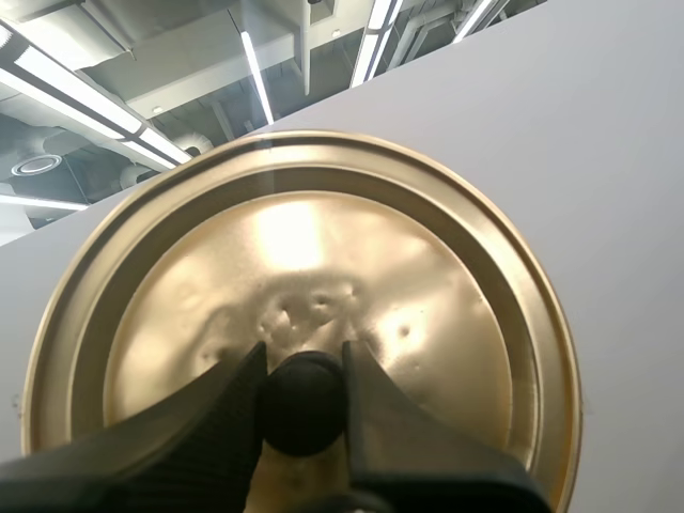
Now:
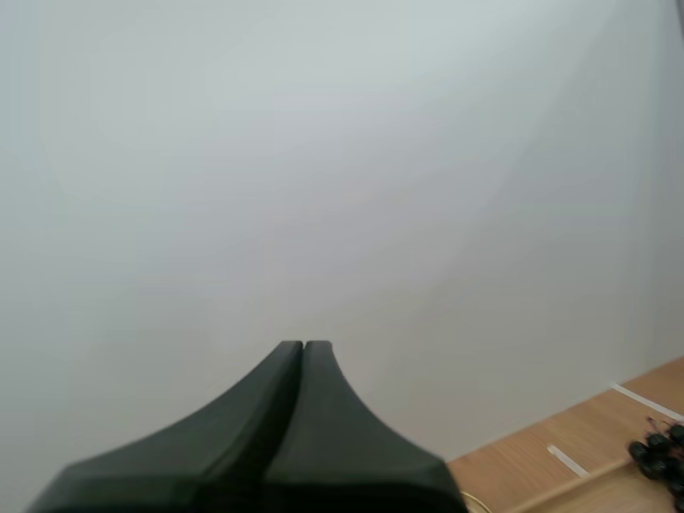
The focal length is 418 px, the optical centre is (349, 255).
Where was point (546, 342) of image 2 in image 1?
out of view
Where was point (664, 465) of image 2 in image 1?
out of view
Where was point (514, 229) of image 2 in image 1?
out of view
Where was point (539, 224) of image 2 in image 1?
out of view
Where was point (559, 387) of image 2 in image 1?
out of view
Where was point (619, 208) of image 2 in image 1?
out of view
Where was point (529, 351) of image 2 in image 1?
out of view
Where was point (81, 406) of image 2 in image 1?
out of view
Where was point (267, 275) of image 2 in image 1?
out of view
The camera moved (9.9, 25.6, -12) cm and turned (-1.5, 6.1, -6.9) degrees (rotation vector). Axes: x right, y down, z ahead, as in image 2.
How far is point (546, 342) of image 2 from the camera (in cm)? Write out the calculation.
Same point in image 1: out of view, so can't triangulate
Depth ≈ 62.6 cm
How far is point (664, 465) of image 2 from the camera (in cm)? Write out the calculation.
Same point in image 1: out of view, so can't triangulate
Depth ≈ 43.8 cm
